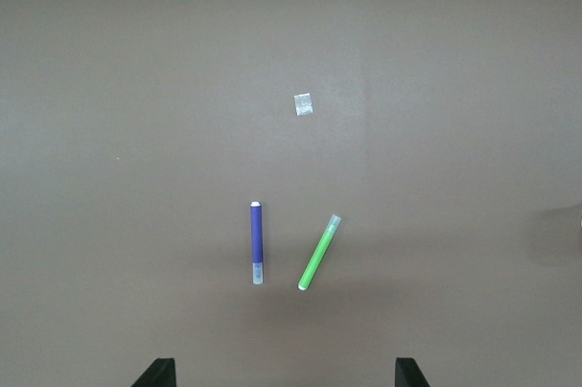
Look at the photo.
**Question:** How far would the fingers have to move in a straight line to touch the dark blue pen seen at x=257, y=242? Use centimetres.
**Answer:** 43.0 centimetres.

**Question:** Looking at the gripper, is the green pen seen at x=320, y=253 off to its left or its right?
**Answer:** Right.

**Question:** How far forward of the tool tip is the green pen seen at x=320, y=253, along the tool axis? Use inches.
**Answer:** 16.6 inches.

